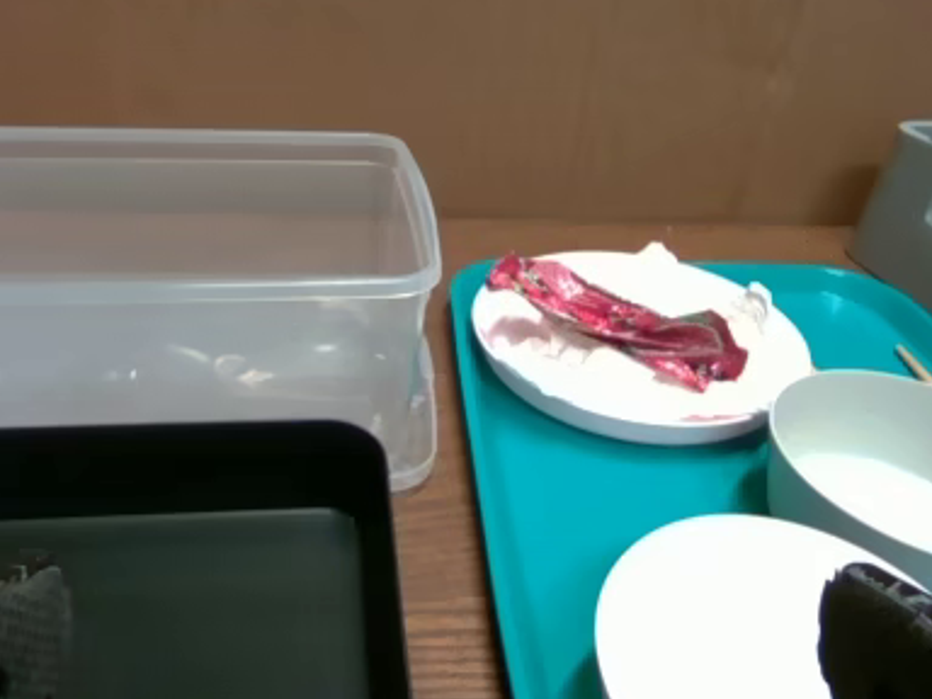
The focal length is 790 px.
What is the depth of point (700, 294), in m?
0.495
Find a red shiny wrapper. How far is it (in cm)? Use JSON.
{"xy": [685, 348], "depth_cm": 40.7}
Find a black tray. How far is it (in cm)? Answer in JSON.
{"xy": [212, 527], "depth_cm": 32.2}
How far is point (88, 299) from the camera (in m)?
0.281
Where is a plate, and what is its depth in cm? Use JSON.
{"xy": [605, 396], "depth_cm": 40.2}
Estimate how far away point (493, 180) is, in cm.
61.7
